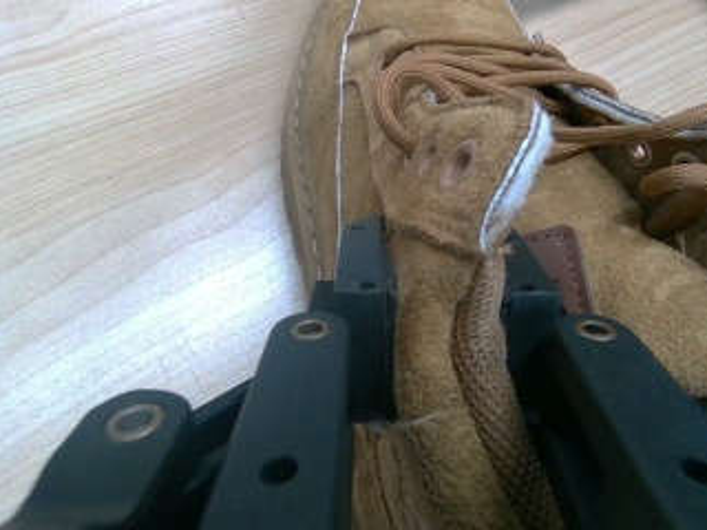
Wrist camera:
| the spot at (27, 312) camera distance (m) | 0.19 |
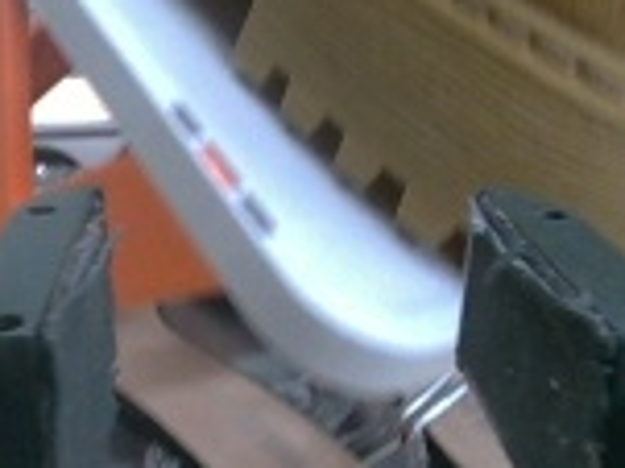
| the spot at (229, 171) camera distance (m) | 0.17 |
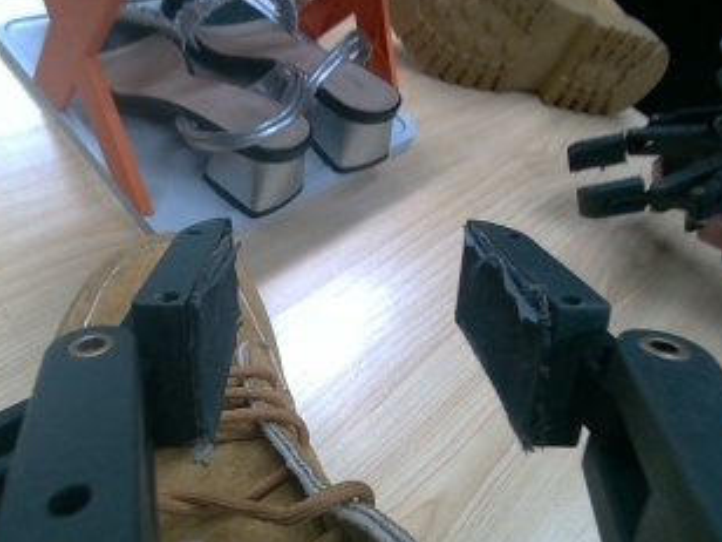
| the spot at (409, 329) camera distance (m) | 0.32 |
